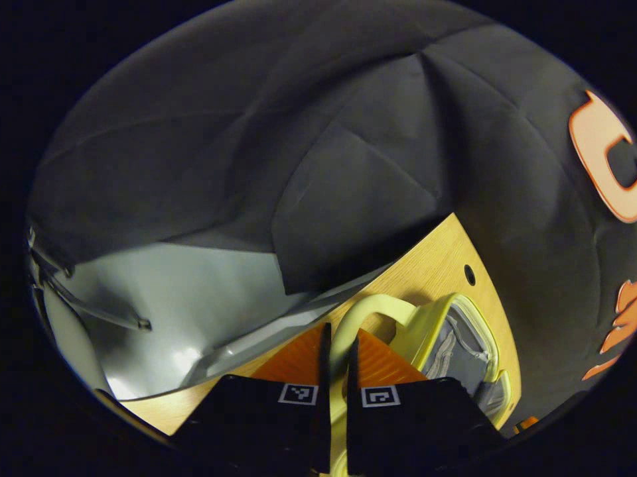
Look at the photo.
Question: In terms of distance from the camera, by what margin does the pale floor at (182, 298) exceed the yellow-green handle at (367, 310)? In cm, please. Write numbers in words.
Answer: Fifty-one centimetres

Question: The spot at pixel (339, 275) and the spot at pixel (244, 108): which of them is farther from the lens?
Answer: The spot at pixel (339, 275)

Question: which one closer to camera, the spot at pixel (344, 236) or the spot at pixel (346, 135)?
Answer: The spot at pixel (346, 135)

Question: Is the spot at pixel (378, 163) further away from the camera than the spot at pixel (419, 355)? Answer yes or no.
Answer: Yes

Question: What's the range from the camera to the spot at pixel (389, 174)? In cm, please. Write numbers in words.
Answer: Fifty-three centimetres

